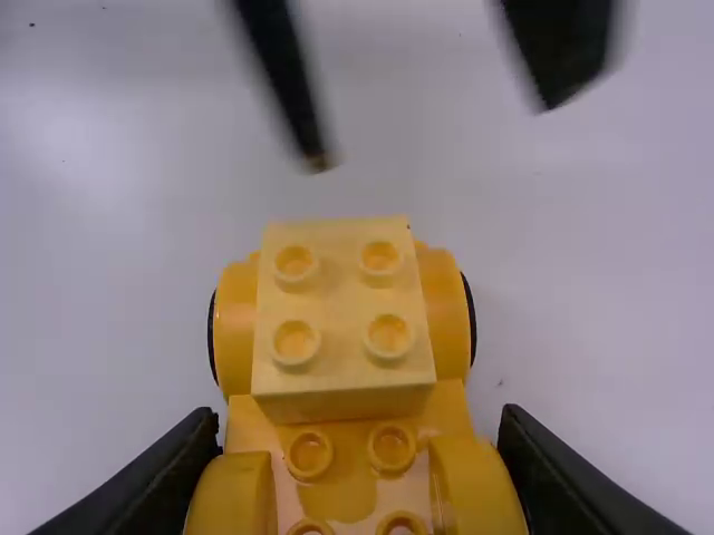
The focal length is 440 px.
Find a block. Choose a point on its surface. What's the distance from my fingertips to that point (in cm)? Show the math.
Where the fingertips would meet: pixel (361, 432), depth ≈ 9.5 cm
Block: pixel (343, 346), depth ≈ 7.5 cm
Ahead = object depth - fingertip depth = 7.5 - 9.5 = -2.0 cm
Right of the fingertips ≈ -0.3 cm
Down from the fingertips ≈ -2.2 cm
Total distance = √(ahead² + right² + down²) = √((-2.0)² + (-0.3)² + (-2.2)²) = 3.0 cm
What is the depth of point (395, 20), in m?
0.239
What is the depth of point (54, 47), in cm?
23.4
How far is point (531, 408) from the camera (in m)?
0.111
